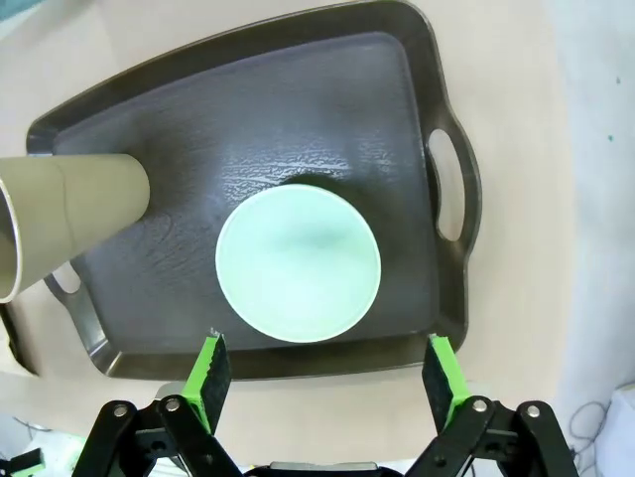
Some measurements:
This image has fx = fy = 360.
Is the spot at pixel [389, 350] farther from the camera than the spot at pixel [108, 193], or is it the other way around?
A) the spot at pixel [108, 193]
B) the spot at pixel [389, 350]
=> B
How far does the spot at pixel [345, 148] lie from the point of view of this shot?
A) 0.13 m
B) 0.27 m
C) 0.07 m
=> B
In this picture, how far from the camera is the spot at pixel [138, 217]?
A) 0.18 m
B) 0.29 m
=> B
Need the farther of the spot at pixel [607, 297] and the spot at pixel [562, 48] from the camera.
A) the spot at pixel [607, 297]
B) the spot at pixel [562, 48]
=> A
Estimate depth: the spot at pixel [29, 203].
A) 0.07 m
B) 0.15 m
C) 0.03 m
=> B
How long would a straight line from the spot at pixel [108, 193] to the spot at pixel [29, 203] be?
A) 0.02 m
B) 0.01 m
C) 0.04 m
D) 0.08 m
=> D
